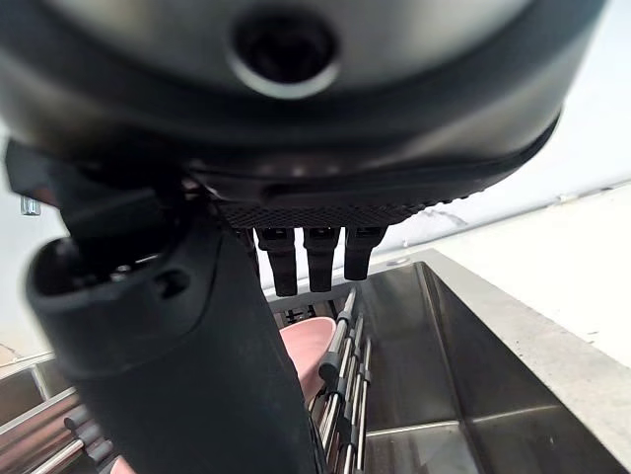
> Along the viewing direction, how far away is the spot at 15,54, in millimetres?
Estimated at 38 mm.
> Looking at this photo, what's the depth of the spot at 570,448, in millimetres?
85 mm, roughly.
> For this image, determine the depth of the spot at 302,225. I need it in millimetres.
Looks like 90 mm.
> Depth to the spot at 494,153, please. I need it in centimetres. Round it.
Depth: 6 cm.
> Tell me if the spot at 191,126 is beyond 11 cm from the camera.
No.
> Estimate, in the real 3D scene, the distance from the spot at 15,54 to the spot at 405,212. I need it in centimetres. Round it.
Around 8 cm, point to point.
